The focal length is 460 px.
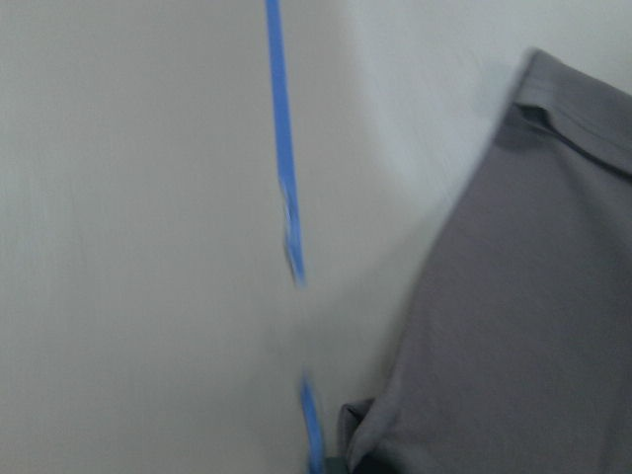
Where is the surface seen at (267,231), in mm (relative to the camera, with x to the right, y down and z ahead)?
(-28, -5, 260)

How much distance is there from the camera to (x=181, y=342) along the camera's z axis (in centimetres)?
23.3

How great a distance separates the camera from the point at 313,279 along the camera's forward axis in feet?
0.804

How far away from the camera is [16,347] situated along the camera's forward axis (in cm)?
23.5

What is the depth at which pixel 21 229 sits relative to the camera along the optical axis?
0.267 metres

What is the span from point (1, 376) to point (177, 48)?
23.9cm

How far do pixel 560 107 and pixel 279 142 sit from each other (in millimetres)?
182

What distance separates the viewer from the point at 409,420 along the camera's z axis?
216 mm

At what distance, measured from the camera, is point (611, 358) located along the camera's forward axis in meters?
0.229

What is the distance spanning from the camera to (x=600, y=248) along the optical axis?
256 millimetres

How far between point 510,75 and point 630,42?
0.094 meters

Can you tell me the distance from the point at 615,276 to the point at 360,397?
0.510 ft

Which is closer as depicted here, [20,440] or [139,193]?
[20,440]

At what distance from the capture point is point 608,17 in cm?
33.2

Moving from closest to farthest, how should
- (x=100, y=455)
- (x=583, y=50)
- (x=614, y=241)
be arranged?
1. (x=100, y=455)
2. (x=614, y=241)
3. (x=583, y=50)

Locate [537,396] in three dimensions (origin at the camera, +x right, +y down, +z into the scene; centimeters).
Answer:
(10.7, 7.6, 22.1)

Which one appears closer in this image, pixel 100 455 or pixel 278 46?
pixel 100 455

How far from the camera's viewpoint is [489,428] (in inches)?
8.44

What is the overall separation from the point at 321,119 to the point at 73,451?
0.742ft

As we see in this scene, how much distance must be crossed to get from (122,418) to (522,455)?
18.6cm

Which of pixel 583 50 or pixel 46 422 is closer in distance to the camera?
pixel 46 422

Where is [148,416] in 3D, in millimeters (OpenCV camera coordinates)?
(-79, 83, 216)

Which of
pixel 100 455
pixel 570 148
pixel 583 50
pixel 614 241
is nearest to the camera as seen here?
pixel 100 455
